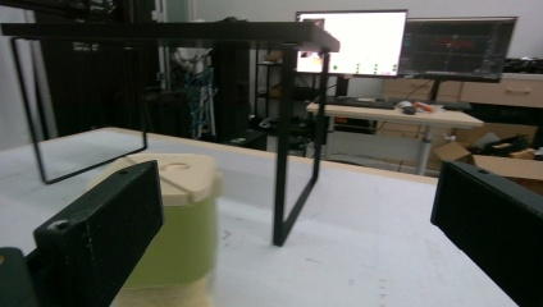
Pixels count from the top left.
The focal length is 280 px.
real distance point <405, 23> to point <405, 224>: 148 centimeters.
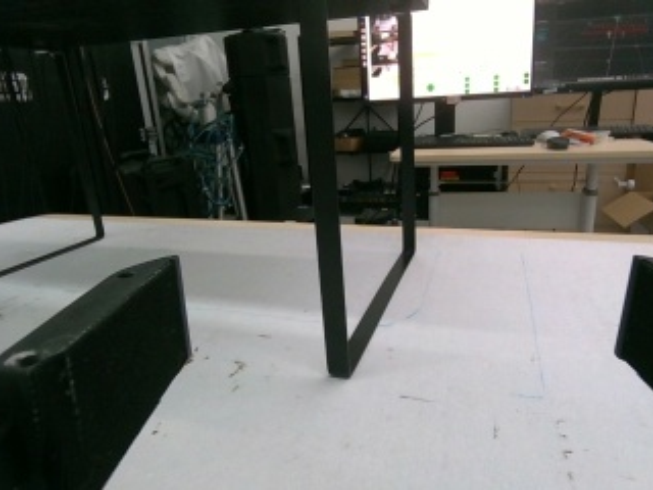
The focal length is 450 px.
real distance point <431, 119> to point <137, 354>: 317 centimeters.
